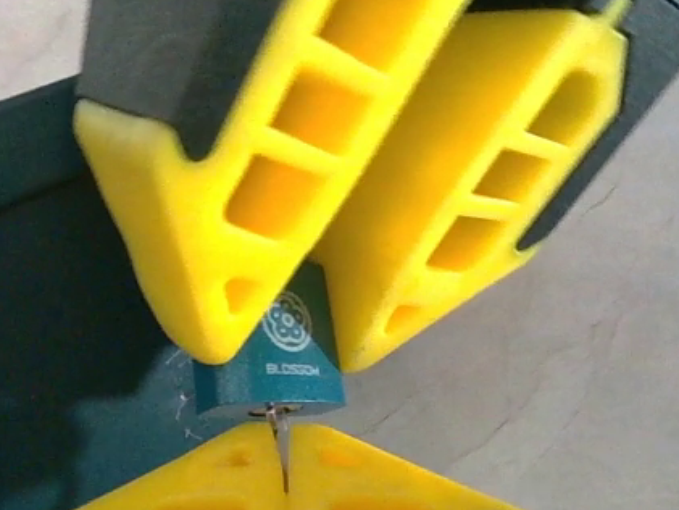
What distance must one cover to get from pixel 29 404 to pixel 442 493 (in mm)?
66

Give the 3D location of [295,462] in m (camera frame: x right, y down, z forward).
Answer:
(-0.005, 0.025, 0.079)

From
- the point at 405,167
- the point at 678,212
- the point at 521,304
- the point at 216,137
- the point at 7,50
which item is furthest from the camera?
the point at 7,50

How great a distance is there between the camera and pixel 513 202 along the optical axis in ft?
0.296

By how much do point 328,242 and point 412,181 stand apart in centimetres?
1.7

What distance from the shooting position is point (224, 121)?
2.38 inches

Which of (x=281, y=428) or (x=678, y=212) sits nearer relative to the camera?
(x=281, y=428)

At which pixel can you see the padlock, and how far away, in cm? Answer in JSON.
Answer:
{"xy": [270, 380], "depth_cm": 8.9}

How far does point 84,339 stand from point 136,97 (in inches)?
1.99

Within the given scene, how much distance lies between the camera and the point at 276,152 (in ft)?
0.214

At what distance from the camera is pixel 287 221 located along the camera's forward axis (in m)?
0.074

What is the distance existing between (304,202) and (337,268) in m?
0.024

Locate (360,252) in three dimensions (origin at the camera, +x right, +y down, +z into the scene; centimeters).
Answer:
(0.3, 0.0, 9.2)

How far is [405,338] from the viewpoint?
100 mm

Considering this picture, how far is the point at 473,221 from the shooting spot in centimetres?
9.4

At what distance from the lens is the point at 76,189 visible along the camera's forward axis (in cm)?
9.8

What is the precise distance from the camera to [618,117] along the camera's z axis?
0.090m
